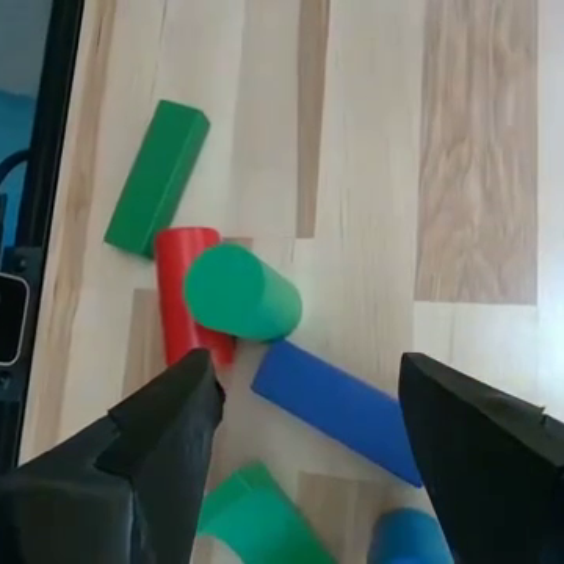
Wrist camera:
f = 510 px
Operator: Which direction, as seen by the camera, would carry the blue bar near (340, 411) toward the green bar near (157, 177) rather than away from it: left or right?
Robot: left
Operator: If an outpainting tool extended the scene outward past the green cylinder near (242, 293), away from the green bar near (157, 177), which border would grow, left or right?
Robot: right
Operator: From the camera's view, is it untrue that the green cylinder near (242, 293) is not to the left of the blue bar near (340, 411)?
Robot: yes
